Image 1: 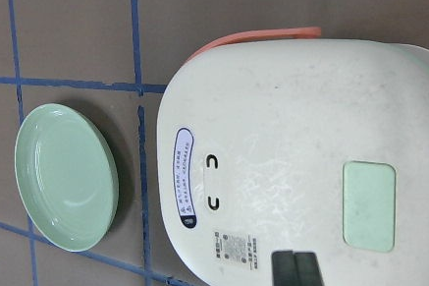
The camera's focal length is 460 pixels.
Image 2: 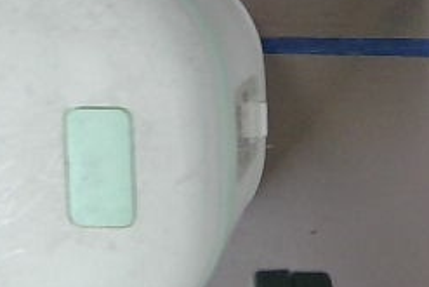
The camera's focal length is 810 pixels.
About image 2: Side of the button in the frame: left.
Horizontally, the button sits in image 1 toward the right.
